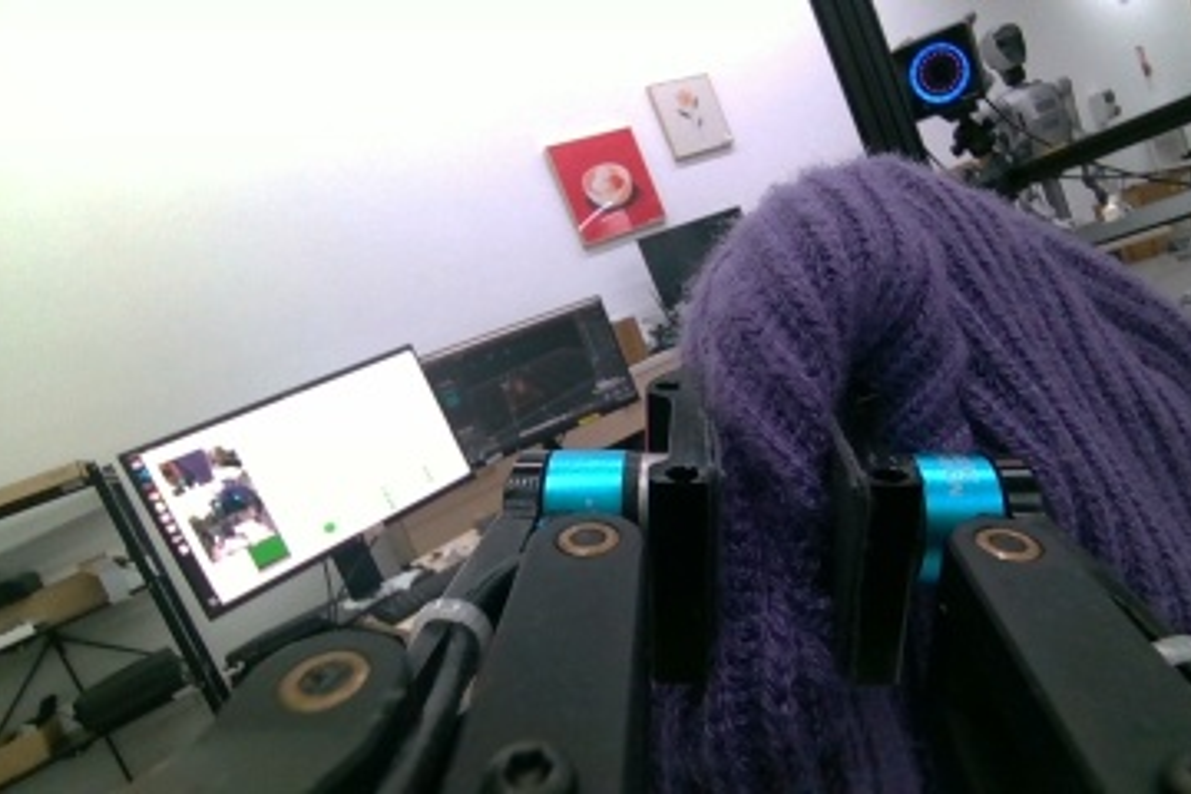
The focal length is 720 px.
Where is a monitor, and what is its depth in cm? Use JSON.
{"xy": [269, 487], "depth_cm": 149.6}
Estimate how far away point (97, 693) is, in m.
2.256
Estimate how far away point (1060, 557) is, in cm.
7.0
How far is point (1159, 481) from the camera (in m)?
0.103
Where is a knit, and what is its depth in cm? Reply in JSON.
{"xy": [881, 282], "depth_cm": 9.3}
